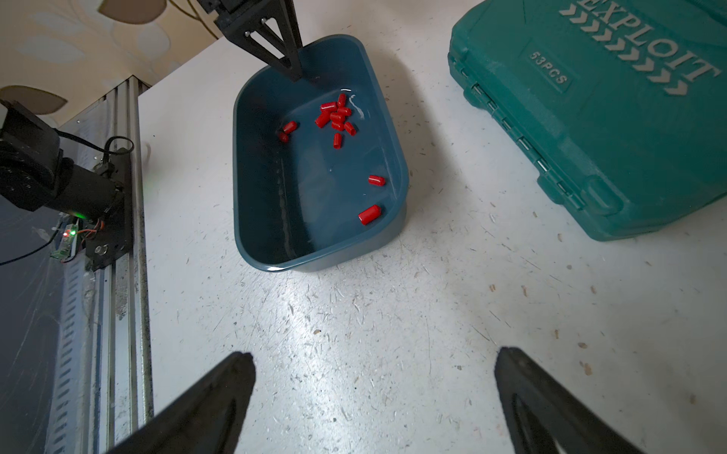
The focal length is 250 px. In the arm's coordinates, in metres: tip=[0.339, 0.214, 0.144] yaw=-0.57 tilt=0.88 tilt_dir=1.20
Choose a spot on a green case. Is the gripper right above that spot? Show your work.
Green case: pixel (589, 117)
Spot straight below the gripper: (408, 350)
Gap right in the image ≈ 0.149 m
Gap up in the image ≈ 0.151 m
Image right, in the arm's axes = (cos(yaw), sin(yaw)) = (cos(-0.57), sin(-0.57)) = (0.842, -0.540)
Image up, in the arm's axes = (-sin(yaw), cos(yaw)) = (0.540, 0.842)
Move = gap right · image right + gap up · image up = 0.149 · (0.842, -0.540) + 0.151 · (0.540, 0.842) = (0.207, 0.047) m
New position = tip + move = (0.339, 0.214) + (0.207, 0.047) = (0.546, 0.261) m
Length of the move = √(0.207² + 0.047²) = 0.212 m
Lined up (within 0.02 m)? 0.212 ≥ 0.02, so no
